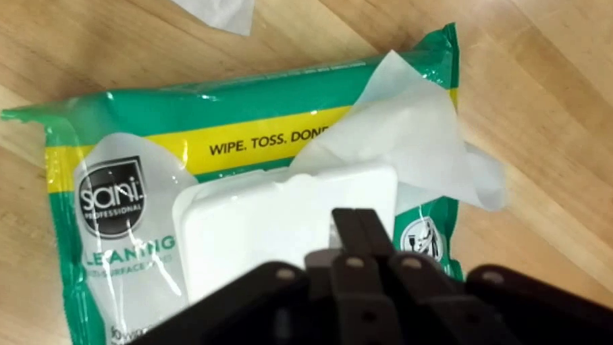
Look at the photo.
1. Between the spot at pixel (522, 176) and the spot at pixel (445, 80), which is further from where the shot was taken? Use a full sentence.
Seen from the camera, of the spot at pixel (445, 80) and the spot at pixel (522, 176) the further one is the spot at pixel (522, 176).
2. Less than 0.1 meters from the camera: is that where the spot at pixel (179, 109) is? (yes/no)
No
3. Can you see the white wipe? (yes/no)
Yes
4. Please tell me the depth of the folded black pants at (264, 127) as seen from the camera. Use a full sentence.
I can't find the folded black pants in this picture.
